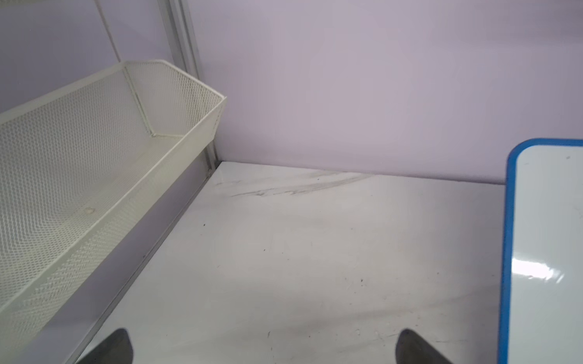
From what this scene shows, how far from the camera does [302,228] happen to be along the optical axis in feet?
1.32

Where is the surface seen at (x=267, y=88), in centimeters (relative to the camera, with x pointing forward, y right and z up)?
(49.0, -4.7, 16.0)

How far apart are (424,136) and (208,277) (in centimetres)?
40.6

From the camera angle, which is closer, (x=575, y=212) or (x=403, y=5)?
(x=575, y=212)

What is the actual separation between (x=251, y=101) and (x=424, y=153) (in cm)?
32.5

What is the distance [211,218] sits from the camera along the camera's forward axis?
431mm

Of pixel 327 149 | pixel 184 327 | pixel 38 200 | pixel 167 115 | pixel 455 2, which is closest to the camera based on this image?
pixel 38 200

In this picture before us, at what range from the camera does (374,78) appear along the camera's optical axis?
442 mm

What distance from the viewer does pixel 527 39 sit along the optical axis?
1.238 feet

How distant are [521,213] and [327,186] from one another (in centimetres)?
27.4

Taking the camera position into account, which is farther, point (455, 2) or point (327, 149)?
point (327, 149)

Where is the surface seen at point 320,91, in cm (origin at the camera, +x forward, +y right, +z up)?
(47.2, 4.7, 14.7)

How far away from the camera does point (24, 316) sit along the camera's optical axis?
14.0 cm

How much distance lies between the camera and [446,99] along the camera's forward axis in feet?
1.42

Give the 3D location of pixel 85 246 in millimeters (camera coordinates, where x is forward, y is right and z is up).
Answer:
(171, -146, -43)

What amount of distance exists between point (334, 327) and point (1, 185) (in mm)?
339

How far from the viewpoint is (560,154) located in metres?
0.24

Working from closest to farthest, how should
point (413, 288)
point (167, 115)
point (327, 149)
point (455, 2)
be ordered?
point (413, 288)
point (167, 115)
point (455, 2)
point (327, 149)

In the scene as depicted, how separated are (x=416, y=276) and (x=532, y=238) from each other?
128 millimetres

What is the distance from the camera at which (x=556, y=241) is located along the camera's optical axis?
0.23 m

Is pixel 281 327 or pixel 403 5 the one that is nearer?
pixel 281 327

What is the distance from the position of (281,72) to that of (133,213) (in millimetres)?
347

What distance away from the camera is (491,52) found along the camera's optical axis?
1.287 feet
